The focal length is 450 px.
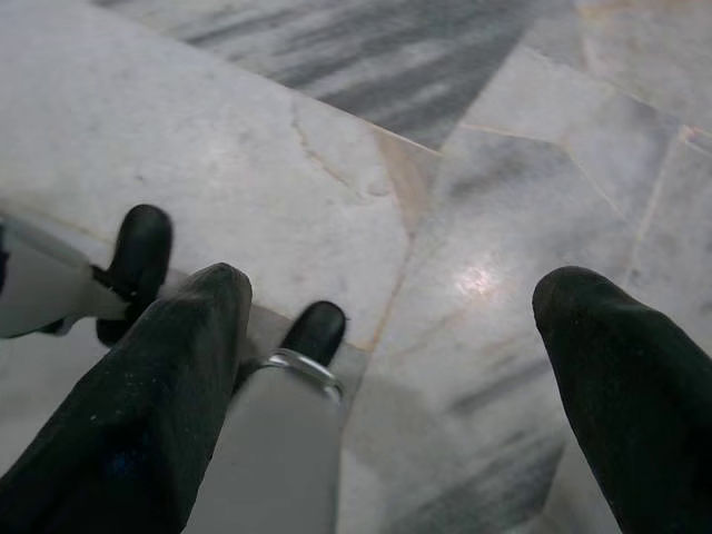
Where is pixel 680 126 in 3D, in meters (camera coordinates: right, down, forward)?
(0.471, -0.199, 0.651)

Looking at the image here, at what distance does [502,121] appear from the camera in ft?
2.075

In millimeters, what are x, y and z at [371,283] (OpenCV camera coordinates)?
(21, 27, 623)

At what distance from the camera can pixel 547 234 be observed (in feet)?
2.084

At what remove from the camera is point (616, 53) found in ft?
2.117

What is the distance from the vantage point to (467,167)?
2.064ft

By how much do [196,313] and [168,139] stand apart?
606mm

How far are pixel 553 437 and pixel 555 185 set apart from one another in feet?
1.176

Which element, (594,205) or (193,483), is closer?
(193,483)

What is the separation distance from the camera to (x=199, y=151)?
0.611 m

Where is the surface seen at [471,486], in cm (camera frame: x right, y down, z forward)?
(16.2, 31.5, 63.3)

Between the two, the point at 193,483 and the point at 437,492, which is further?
the point at 437,492

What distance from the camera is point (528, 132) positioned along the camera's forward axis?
0.635 meters

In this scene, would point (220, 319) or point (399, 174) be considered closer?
point (220, 319)

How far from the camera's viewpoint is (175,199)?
611mm

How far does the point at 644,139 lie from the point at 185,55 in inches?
25.91

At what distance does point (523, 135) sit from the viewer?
24.97 inches

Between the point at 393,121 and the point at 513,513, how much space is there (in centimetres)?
57.7

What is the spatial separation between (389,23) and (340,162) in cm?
20.6

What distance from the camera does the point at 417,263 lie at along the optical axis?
2.052 feet

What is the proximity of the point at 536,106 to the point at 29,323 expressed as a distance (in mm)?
648
